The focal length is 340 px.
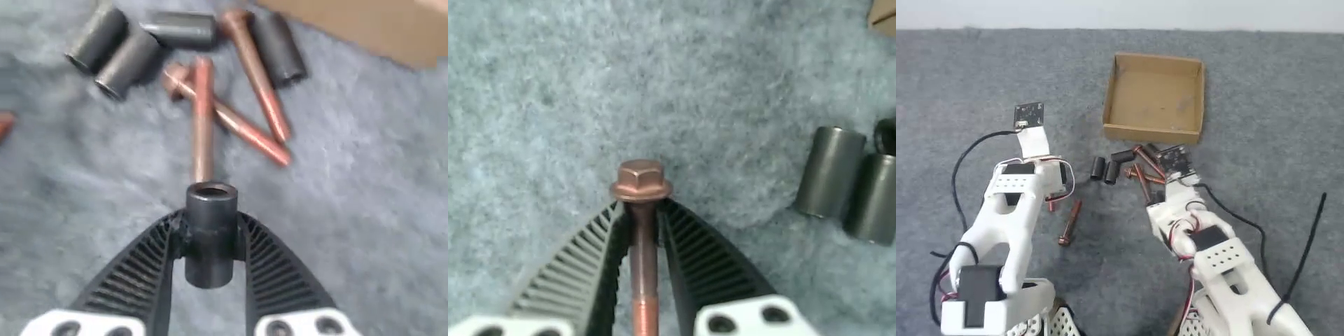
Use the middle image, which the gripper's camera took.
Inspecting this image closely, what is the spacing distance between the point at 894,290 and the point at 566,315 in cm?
13.5

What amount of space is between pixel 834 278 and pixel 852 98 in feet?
0.243

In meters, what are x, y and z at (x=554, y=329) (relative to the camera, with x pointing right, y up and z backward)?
(-0.024, -0.033, -0.071)

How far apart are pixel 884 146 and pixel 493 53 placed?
0.517 feet

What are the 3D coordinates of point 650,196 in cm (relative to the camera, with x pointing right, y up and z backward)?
(-0.7, -0.9, -10.8)

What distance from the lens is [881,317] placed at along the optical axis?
0.472 feet

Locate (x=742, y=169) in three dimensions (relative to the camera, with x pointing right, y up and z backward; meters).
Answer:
(0.029, -0.001, -0.139)

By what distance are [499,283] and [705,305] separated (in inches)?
3.83

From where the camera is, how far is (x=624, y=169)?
0.361 feet

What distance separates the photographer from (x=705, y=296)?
0.082m

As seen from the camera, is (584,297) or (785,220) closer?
(584,297)

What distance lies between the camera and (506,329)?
70 mm

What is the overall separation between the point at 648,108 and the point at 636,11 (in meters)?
0.038

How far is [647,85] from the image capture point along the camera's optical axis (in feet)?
0.448

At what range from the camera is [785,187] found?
14.0 centimetres

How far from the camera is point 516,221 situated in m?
0.136

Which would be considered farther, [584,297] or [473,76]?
[473,76]

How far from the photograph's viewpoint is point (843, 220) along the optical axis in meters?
0.140

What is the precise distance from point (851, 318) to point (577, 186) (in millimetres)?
125

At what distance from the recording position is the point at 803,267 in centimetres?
14.1
